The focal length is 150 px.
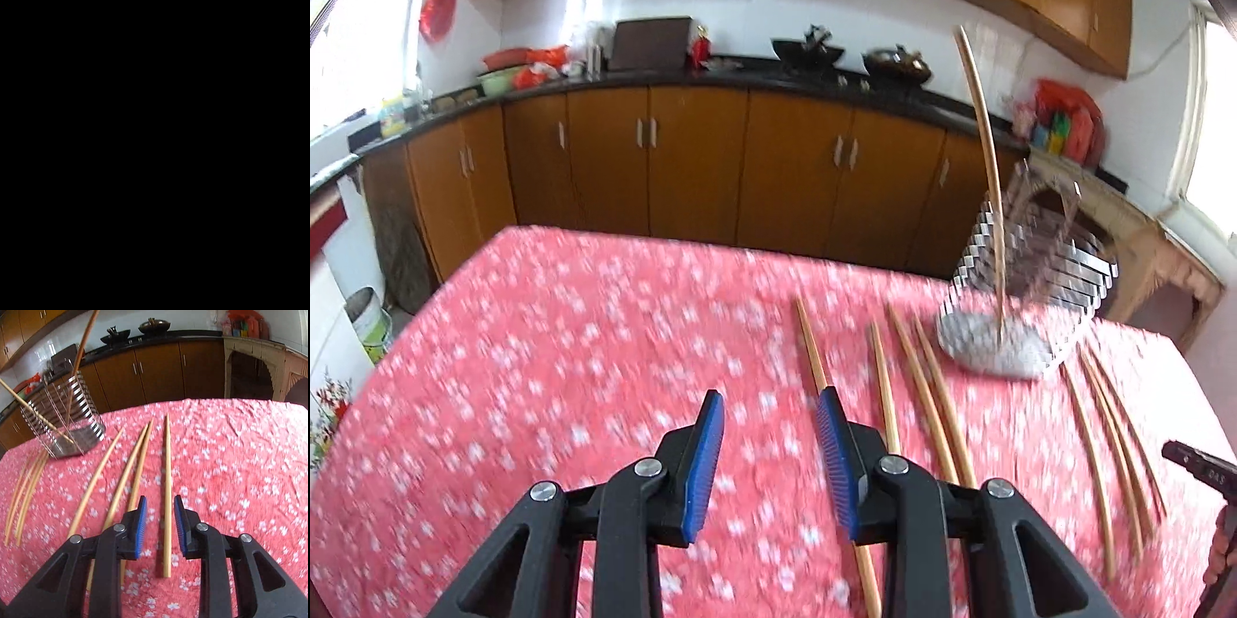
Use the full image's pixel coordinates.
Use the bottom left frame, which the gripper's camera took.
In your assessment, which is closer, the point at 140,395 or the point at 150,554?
the point at 150,554

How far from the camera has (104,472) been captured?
0.676 ft

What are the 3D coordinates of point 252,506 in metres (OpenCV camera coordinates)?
(0.109, 0.047, 0.131)

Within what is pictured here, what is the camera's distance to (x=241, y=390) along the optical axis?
2.701 ft

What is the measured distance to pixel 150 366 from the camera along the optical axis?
1.038 meters

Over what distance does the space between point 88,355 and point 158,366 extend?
93.2 cm

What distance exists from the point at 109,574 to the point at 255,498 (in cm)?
16.3

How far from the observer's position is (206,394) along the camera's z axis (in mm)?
1238

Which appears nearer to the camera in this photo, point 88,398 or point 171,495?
point 171,495

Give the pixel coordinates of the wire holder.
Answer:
(65, 423)

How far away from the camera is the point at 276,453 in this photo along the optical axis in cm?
16.9

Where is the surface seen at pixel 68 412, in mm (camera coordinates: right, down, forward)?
(-131, -78, 186)

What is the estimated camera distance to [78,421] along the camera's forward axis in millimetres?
203

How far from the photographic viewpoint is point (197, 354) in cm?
93.1

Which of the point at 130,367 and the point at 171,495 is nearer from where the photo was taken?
the point at 171,495

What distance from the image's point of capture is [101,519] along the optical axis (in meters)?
0.156

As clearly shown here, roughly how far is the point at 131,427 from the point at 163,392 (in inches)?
45.33

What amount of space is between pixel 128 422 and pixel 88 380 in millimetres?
1203
